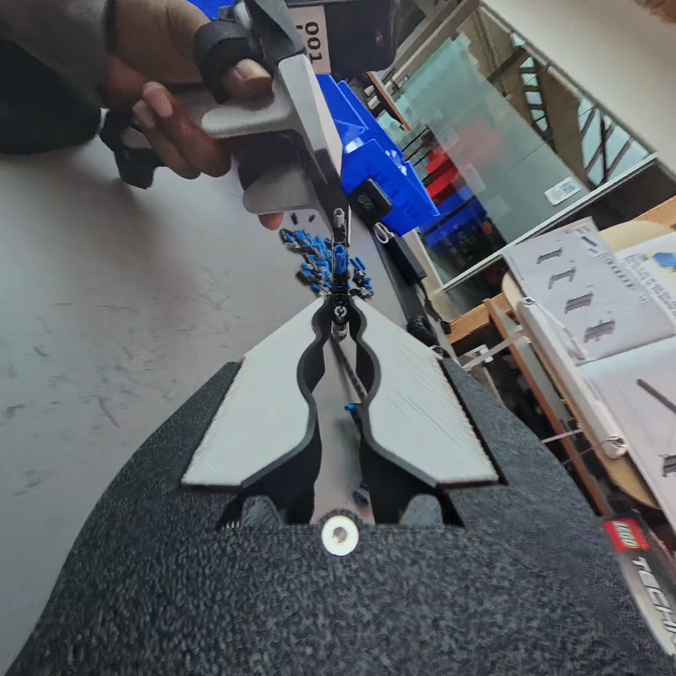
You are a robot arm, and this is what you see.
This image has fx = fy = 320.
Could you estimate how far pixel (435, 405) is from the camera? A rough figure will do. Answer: about 8 cm
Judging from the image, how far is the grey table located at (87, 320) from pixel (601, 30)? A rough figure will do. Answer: about 574 cm
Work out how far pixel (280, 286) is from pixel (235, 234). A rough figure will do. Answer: about 6 cm
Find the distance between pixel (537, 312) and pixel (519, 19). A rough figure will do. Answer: about 604 cm
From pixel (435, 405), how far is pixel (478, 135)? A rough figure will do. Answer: about 555 cm
